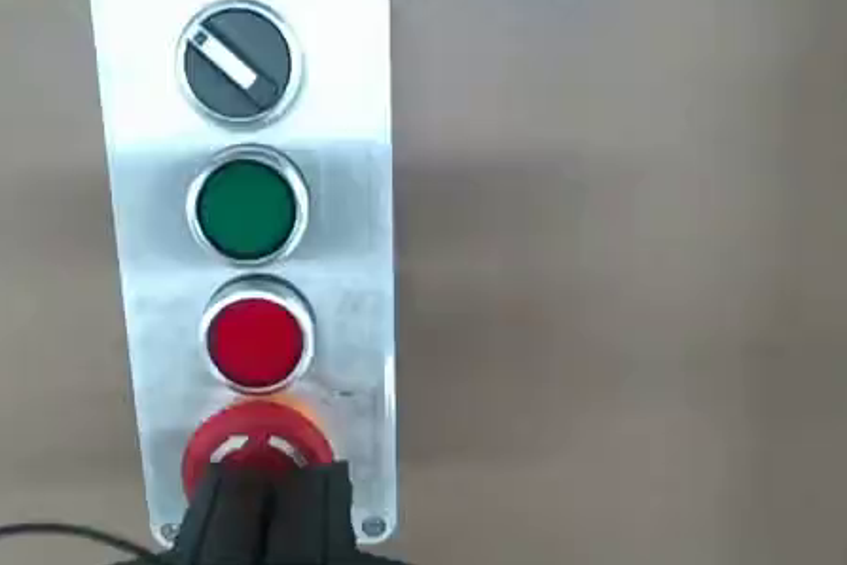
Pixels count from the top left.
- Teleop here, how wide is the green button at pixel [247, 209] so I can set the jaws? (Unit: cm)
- That'd be about 2.4 centimeters.
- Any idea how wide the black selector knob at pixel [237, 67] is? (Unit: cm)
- Roughly 2.5 centimeters.
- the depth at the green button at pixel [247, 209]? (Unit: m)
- That's 0.173 meters.
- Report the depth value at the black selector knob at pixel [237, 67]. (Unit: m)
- Roughly 0.162 meters.
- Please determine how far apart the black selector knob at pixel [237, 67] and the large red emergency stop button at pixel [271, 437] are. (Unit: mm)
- ~86 millimeters
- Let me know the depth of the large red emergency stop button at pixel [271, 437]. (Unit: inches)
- That's 6.9 inches.
